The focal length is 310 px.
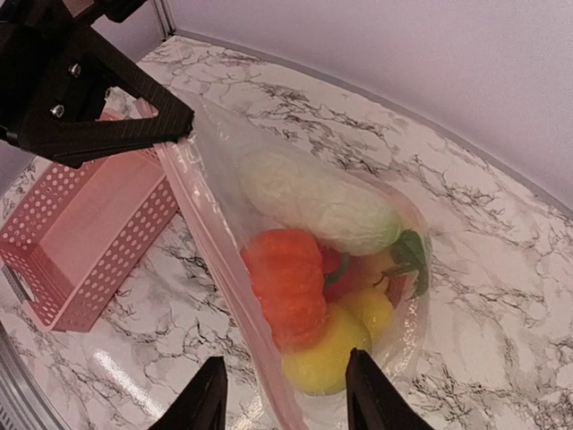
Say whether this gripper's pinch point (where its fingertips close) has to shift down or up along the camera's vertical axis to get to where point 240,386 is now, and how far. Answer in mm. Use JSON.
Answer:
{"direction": "down", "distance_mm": 149}

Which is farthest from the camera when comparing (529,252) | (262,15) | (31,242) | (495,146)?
(262,15)

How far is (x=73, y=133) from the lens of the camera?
0.113 m

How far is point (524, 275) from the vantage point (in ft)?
1.137

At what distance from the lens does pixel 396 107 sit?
0.504 m

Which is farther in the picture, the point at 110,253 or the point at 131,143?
the point at 110,253

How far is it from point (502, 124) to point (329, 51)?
0.340 m

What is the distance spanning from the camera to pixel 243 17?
569 mm

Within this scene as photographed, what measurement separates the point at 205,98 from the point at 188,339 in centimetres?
41.7

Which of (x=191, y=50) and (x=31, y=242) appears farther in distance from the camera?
(x=191, y=50)

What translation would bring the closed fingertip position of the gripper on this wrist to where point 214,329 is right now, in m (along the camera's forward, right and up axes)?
(0.255, -0.081, -0.089)

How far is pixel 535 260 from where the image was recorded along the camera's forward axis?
13.95 inches

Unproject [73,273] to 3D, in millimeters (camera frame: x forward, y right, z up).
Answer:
(386, -309, -92)

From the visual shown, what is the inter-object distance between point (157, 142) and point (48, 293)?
39.5cm

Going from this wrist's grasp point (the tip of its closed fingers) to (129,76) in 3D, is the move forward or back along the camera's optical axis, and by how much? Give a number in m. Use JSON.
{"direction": "forward", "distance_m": 0.030}

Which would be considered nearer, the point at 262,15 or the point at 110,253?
the point at 110,253

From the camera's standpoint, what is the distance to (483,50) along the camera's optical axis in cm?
33.8

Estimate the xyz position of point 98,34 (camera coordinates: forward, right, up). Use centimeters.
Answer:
(11.5, -8.8, 8.6)

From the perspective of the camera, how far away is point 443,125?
1.599 feet

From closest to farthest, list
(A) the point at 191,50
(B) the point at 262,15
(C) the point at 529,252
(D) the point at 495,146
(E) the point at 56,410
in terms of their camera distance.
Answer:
(E) the point at 56,410, (C) the point at 529,252, (D) the point at 495,146, (B) the point at 262,15, (A) the point at 191,50

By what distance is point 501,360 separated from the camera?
0.979 ft

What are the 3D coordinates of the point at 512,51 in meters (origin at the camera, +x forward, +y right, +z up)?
(0.306, 0.327, 0.226)

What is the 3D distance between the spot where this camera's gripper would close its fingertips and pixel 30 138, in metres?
0.141

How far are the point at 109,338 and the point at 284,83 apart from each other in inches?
20.01

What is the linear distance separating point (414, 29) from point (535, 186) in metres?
0.341

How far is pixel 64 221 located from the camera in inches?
16.84

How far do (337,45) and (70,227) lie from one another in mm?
562
